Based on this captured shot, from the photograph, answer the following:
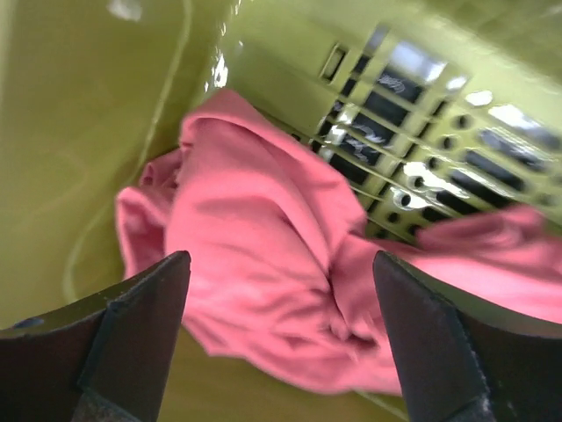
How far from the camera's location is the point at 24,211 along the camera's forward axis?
0.504ft

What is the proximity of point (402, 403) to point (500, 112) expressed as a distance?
0.727 feet

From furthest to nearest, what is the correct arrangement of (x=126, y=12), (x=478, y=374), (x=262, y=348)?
(x=262, y=348), (x=126, y=12), (x=478, y=374)

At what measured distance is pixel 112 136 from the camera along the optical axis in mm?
187

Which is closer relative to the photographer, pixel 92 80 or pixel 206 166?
pixel 92 80

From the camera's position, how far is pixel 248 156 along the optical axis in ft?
0.624

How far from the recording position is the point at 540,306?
0.198 m

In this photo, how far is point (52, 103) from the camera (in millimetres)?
139

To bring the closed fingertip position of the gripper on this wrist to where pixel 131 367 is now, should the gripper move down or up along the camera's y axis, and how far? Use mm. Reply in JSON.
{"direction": "down", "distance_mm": 22}

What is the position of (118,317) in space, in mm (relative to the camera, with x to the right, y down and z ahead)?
(-42, 26, 86)

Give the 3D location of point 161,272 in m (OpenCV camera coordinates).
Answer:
(-0.042, 0.020, 0.117)

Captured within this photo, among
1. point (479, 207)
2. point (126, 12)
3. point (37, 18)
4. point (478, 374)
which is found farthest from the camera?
point (479, 207)

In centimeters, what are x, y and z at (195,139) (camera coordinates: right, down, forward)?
(-5.1, -4.3, 19.5)

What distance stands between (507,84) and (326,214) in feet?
0.448

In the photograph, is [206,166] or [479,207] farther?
[479,207]

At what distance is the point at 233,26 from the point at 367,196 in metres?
0.147

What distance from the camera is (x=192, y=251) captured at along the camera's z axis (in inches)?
7.60

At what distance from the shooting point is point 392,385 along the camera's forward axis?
0.228 m

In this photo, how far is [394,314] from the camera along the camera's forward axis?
124 mm

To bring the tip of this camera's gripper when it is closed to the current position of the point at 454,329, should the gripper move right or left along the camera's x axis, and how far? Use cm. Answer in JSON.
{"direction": "right", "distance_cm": 4.2}

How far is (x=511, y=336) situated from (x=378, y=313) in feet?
0.472

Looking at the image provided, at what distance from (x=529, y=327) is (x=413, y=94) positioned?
186 mm

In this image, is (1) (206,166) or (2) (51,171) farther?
(1) (206,166)

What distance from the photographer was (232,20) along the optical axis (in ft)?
0.732

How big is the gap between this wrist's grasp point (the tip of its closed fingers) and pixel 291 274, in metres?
0.059

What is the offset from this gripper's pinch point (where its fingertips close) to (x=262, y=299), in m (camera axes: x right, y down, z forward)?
(-0.011, 0.030, 0.053)

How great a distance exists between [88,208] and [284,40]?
16.1 centimetres
